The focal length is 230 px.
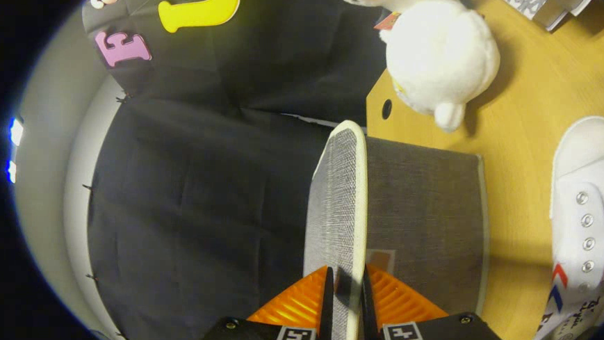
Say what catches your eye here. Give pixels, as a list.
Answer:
- box lid (338, 214)

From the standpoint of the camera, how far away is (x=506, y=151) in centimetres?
16.2

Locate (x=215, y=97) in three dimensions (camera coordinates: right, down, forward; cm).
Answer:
(-41.9, -38.0, 96.7)

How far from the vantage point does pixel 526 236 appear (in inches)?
4.73

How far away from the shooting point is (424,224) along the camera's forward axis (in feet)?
0.531

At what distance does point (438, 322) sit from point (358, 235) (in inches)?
3.02

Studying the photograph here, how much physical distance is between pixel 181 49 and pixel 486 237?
39.96 inches

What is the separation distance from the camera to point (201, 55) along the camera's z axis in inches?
27.35

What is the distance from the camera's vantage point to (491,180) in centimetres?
18.4

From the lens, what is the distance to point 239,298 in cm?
76.5

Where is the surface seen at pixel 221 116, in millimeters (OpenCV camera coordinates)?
(-394, -289, 1023)

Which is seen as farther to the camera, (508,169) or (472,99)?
(472,99)

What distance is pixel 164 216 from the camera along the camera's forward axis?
0.857 metres

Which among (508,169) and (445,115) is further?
(445,115)

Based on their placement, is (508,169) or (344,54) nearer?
(508,169)

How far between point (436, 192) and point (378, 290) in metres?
0.120

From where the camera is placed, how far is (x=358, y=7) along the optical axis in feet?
1.402

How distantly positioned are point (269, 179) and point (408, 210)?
2.621 feet
